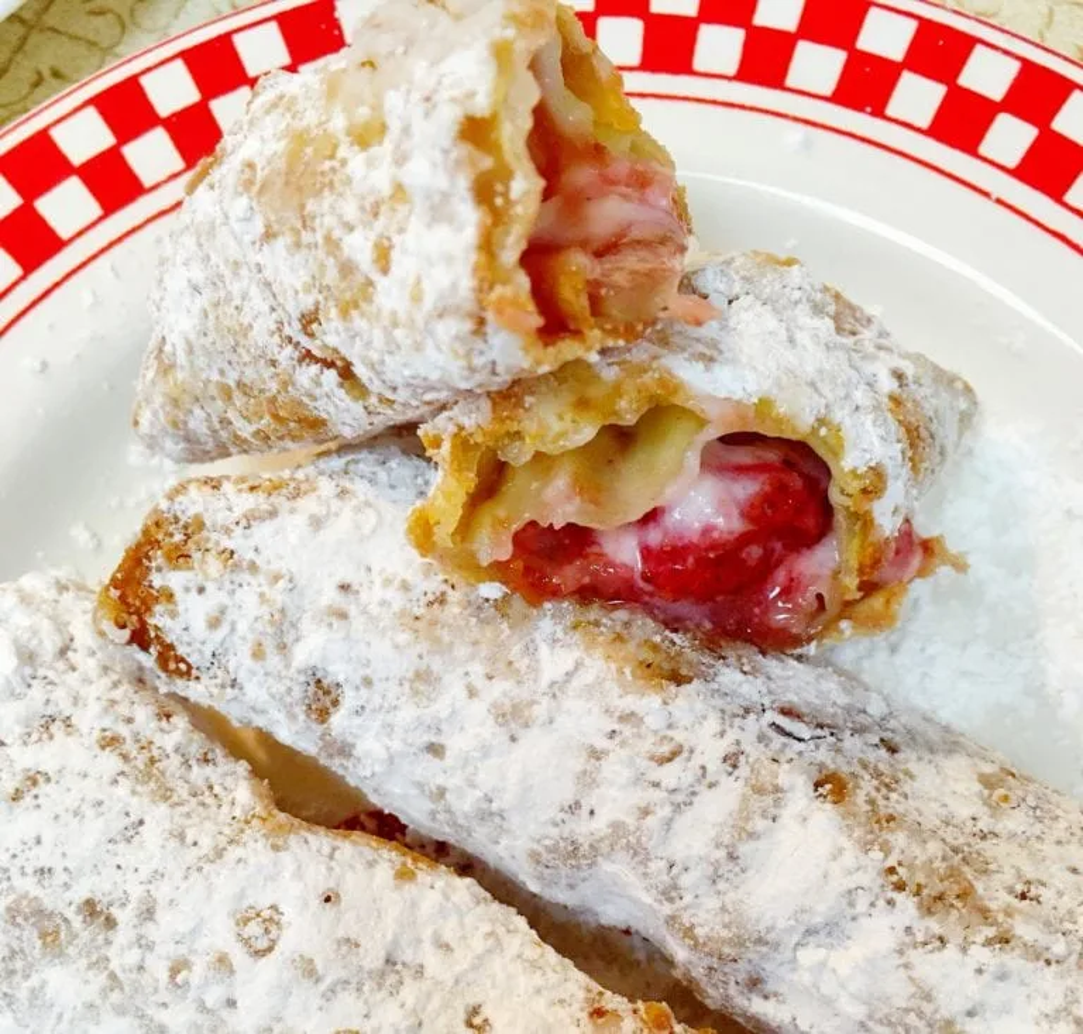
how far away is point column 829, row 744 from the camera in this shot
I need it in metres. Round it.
0.23 metres
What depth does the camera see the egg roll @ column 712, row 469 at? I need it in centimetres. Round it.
23 centimetres
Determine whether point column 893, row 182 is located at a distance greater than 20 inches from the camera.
No
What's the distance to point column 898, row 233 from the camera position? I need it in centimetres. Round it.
28 centimetres
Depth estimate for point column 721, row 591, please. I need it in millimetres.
239 millimetres
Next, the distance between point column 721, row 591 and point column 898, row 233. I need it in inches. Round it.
3 inches
